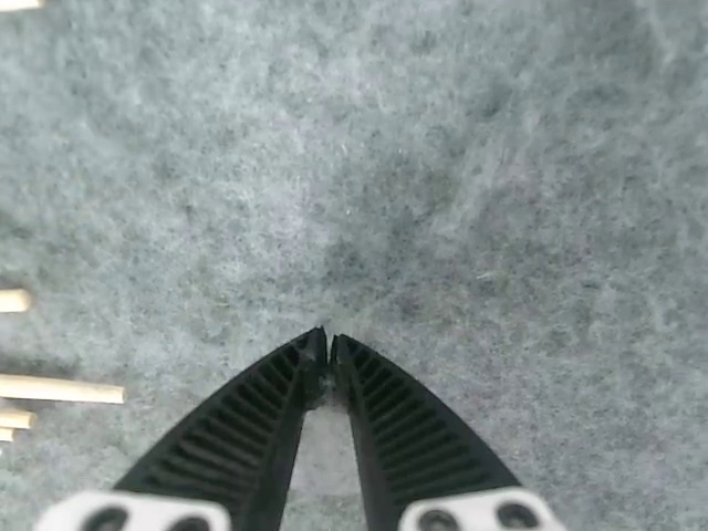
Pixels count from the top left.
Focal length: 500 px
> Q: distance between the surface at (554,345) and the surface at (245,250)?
Straight line: 8.6 centimetres.
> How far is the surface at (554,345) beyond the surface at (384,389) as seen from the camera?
2.8 centimetres.
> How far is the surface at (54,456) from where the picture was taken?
14.4 centimetres.
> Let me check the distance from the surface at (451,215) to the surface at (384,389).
Best guess: 4.7 centimetres.
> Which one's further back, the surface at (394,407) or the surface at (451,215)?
the surface at (451,215)
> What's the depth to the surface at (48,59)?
That's 11.6 centimetres.
